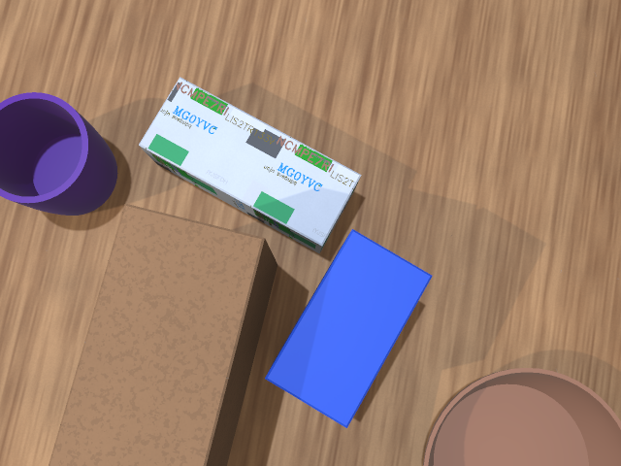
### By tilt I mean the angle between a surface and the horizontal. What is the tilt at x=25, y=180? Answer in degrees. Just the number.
85

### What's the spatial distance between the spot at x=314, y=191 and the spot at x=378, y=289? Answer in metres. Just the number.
0.07

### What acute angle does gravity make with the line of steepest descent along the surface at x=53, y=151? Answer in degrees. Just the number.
90

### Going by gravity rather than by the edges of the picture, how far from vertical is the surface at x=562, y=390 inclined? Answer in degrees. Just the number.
20

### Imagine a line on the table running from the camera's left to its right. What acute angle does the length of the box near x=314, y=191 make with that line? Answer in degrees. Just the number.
29

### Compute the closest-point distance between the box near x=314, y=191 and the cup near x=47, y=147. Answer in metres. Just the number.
0.02

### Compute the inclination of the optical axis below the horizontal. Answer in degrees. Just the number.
82

